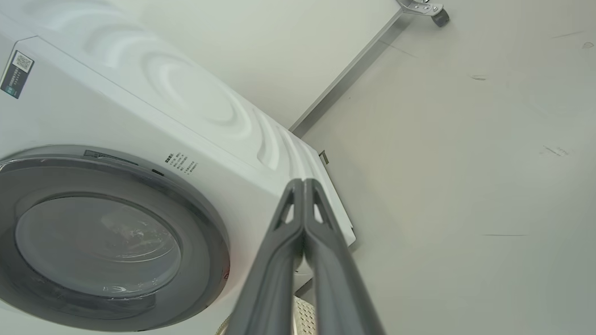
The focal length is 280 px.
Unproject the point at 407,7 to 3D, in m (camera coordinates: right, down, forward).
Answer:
(0.347, -0.509, 0.921)

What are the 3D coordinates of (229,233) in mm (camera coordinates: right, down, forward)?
(-134, 126, 531)

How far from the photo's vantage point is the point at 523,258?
0.388m

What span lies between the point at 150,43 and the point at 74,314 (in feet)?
1.987

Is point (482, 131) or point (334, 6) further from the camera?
point (334, 6)

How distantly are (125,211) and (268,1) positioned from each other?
70.8 cm

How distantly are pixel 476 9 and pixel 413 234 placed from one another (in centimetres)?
64.2

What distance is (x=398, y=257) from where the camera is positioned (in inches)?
21.17

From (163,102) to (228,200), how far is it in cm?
19.8

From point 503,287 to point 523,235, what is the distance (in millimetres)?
81

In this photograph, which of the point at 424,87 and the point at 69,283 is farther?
the point at 424,87

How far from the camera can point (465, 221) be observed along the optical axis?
0.480 metres

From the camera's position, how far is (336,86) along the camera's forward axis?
1134 mm

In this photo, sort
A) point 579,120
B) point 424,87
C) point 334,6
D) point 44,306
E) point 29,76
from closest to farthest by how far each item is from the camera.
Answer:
point 29,76 < point 579,120 < point 44,306 < point 424,87 < point 334,6

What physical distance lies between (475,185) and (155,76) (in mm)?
616

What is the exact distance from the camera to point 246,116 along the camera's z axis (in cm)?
71.8

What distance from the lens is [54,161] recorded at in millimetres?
371

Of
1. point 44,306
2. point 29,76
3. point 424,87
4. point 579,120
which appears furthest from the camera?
point 424,87

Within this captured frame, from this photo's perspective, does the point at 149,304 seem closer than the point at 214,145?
No

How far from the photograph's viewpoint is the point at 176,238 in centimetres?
50.1

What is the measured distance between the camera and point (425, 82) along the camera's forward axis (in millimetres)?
763

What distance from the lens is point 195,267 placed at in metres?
0.525

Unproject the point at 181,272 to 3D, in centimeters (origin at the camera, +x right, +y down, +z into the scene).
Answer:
(-23.6, 21.3, 54.9)
